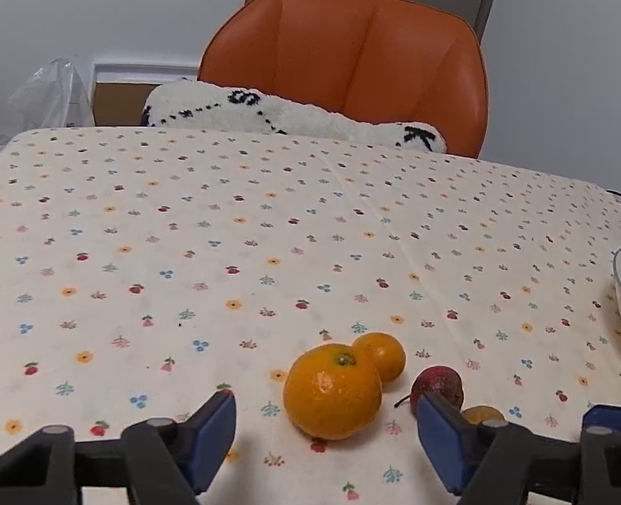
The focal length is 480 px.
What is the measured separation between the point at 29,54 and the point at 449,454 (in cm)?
174.6

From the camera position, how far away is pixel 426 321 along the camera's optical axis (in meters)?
0.259

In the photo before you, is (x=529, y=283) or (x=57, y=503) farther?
(x=529, y=283)

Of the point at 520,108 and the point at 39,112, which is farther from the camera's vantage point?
the point at 520,108

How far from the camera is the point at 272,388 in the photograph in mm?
201

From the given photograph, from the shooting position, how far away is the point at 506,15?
4.795 feet

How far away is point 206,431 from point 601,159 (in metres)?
1.288

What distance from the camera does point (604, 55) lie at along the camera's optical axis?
1.044m

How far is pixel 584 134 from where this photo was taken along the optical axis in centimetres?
114.5

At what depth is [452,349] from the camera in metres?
0.243

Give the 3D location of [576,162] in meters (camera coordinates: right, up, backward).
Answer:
(0.741, 0.264, -1.174)

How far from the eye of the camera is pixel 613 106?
1033 millimetres

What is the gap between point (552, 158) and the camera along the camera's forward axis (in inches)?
50.12

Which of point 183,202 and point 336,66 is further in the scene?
point 336,66

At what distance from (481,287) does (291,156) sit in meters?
0.207

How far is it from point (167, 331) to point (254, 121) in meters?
0.521

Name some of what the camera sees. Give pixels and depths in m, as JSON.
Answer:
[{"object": "large orange", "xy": [332, 392], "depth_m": 0.169}, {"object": "worktop", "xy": [141, 258], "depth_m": 0.259}, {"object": "orange chair", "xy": [352, 59], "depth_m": 0.769}]

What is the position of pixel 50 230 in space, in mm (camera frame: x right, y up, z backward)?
(-162, 16, -265)
